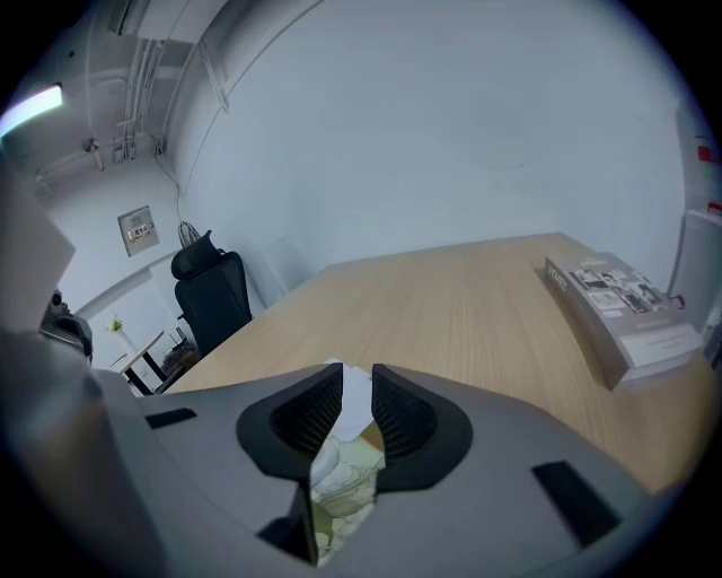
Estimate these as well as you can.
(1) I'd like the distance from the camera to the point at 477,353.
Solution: about 18.0 cm
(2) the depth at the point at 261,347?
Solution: about 35.6 cm
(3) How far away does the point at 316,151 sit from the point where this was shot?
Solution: about 63.1 cm
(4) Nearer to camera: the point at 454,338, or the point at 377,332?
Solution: the point at 454,338
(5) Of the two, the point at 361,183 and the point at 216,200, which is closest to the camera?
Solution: the point at 361,183
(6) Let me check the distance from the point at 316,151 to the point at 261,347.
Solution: about 78.3 cm
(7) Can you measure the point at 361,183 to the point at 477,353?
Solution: about 67.5 cm
